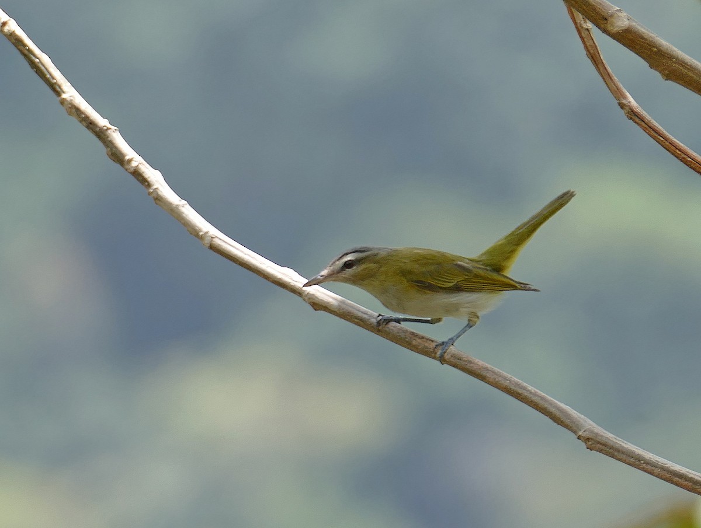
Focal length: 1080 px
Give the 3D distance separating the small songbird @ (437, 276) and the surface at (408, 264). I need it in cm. 1.4cm
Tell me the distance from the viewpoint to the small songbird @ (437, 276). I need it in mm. 482mm
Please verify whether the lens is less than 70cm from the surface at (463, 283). yes
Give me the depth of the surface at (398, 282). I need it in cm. 47.9cm
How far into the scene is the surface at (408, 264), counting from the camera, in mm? 485mm
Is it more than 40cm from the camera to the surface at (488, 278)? yes
